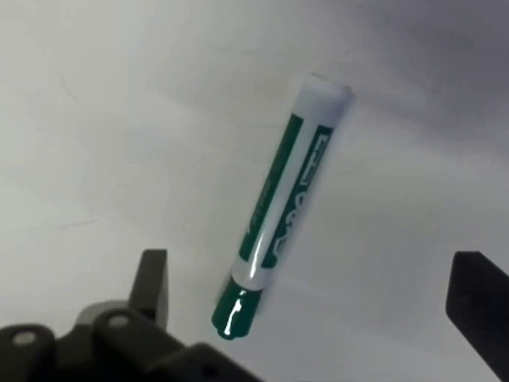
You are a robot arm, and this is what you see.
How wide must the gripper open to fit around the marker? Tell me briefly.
The breadth of the marker is about 0.018m.
